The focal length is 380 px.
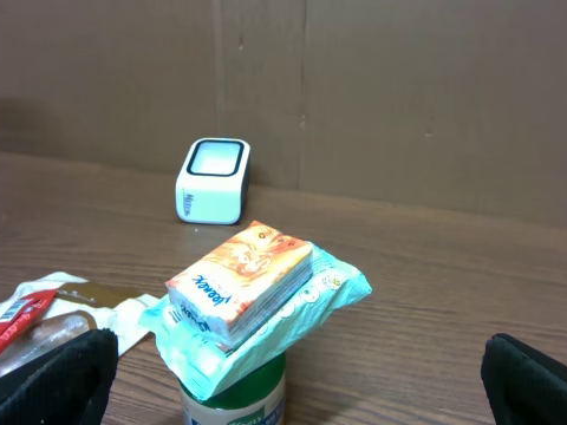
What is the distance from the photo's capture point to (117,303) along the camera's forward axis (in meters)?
0.363

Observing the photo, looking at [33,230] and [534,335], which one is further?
[33,230]

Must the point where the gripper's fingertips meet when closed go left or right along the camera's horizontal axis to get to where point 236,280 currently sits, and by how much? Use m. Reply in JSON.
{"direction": "left", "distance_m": 0.030}

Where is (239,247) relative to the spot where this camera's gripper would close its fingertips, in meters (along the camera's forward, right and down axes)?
(0.141, -0.031, -0.013)

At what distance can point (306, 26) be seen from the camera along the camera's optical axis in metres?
0.552

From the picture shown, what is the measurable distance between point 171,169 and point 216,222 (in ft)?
0.796

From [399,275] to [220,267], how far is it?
0.912 feet

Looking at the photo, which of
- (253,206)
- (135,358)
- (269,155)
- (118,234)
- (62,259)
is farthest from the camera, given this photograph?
(269,155)

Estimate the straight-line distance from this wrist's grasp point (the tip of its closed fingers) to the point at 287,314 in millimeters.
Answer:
121

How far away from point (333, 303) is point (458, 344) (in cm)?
17.9

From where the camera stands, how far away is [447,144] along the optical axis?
0.560 meters

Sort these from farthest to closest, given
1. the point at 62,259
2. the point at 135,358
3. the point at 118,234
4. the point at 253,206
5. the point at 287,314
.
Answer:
the point at 253,206 → the point at 118,234 → the point at 62,259 → the point at 135,358 → the point at 287,314

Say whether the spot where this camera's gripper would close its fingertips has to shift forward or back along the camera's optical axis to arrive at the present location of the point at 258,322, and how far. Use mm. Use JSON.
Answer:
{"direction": "forward", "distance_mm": 111}

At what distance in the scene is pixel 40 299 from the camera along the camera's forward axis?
0.340 m

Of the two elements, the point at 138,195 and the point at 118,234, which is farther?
the point at 138,195

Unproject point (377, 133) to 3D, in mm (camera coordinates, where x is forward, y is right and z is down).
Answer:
(585, 145, -121)

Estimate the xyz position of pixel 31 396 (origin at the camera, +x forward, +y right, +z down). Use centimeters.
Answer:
(6.9, -4.5, 3.3)

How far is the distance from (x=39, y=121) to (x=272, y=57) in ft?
1.663

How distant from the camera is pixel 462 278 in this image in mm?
433

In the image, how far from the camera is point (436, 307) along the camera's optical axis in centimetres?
38.7

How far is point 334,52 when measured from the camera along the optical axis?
0.555 metres

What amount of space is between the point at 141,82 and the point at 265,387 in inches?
23.79

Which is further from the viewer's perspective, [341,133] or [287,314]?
[341,133]

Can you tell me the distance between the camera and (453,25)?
0.495 metres

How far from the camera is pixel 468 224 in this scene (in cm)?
55.2

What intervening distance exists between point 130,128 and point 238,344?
2.038 ft

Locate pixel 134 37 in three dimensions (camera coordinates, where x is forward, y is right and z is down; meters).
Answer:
(0.641, -0.247, -0.290)
